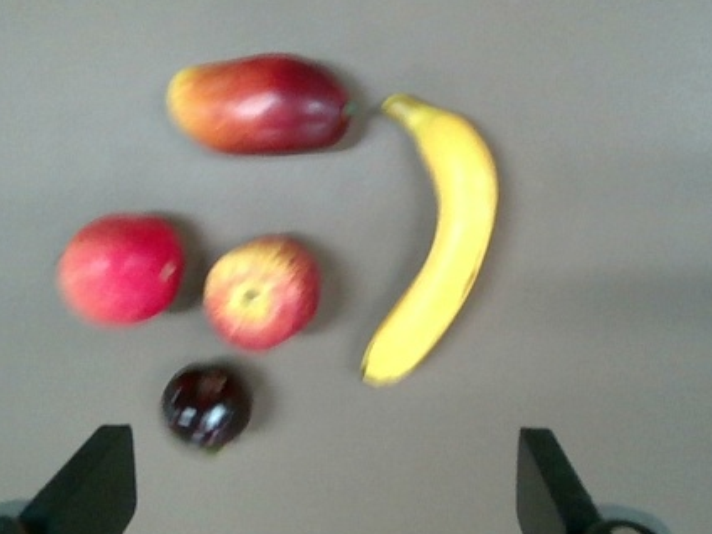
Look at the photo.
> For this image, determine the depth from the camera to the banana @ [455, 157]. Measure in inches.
Estimated at 15.8 inches.
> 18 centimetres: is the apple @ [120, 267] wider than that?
No
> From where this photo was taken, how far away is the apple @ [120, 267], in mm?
Estimated at 414 millimetres.
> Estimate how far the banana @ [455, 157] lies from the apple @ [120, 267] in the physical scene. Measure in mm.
Just about 223 millimetres.
